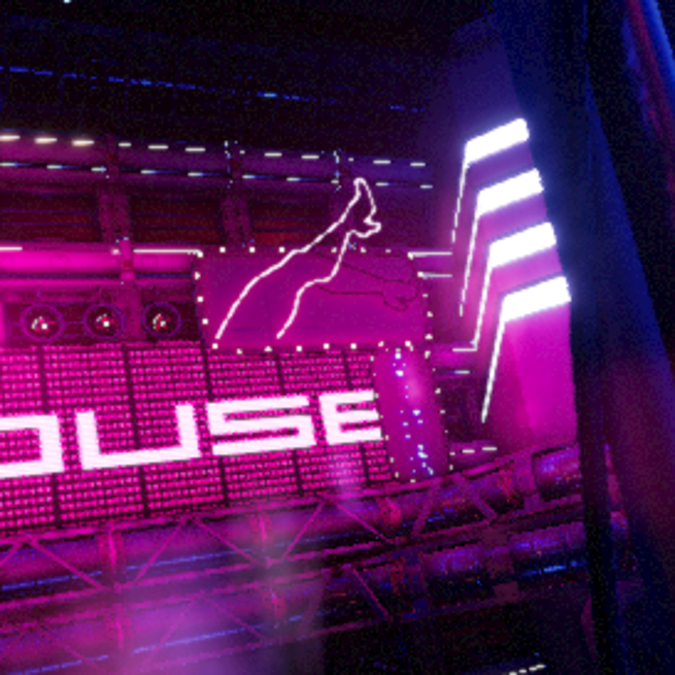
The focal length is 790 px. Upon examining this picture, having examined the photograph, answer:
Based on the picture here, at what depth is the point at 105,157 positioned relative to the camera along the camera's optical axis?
3308 cm

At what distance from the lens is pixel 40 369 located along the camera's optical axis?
28110 millimetres

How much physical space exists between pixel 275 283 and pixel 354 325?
3659 mm

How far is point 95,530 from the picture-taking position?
25.3m

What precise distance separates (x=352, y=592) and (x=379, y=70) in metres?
32.3

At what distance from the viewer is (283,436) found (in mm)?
30253

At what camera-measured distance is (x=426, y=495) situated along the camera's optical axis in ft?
97.6

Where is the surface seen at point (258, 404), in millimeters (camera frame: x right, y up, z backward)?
(-2944, -2704, -30405)

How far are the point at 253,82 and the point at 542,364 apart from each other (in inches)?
919

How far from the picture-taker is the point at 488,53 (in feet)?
121

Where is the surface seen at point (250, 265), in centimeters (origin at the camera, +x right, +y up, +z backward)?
(-336, 268, -3251)

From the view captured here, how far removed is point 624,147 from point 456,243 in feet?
122

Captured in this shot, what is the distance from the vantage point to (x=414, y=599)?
76.8 ft

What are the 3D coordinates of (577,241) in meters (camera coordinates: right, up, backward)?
(0.18, 0.07, -0.60)

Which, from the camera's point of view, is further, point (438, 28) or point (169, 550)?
point (438, 28)

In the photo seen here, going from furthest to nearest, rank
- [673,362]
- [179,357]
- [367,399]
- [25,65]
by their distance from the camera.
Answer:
1. [25,65]
2. [367,399]
3. [179,357]
4. [673,362]

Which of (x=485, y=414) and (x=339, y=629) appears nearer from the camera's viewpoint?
(x=339, y=629)

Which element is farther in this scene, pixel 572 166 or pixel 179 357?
pixel 179 357

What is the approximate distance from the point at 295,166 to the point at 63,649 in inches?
869

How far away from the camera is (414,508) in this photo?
96.8 feet

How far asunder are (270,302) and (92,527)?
11.4 metres

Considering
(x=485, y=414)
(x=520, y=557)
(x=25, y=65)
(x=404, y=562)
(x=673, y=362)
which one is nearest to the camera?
(x=673, y=362)

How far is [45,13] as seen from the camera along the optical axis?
1581 inches
